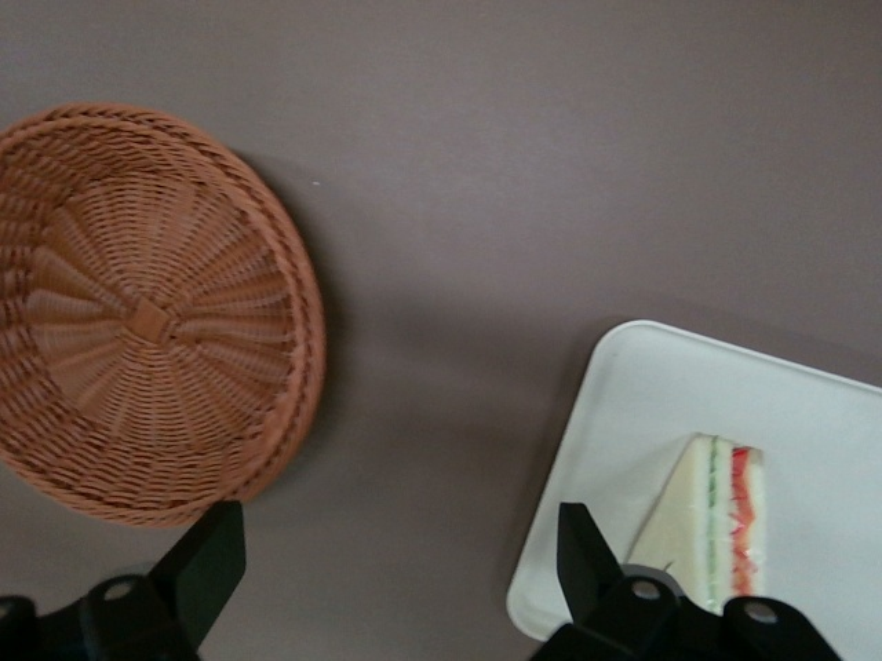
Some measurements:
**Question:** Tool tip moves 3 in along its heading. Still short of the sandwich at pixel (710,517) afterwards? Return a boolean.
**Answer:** True

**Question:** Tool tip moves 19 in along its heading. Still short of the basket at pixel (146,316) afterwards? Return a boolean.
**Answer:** False

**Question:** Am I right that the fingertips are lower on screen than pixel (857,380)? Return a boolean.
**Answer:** True

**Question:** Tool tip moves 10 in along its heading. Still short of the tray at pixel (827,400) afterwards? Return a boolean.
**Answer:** False

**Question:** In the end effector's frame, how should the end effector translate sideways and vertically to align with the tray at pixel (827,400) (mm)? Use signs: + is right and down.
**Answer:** 280, 25

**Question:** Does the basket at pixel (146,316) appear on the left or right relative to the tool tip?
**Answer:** left

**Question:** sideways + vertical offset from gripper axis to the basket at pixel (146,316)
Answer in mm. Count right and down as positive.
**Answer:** -212, -28

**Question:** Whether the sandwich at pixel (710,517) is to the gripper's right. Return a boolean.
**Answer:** True

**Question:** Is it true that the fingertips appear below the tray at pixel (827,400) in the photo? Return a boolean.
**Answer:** True

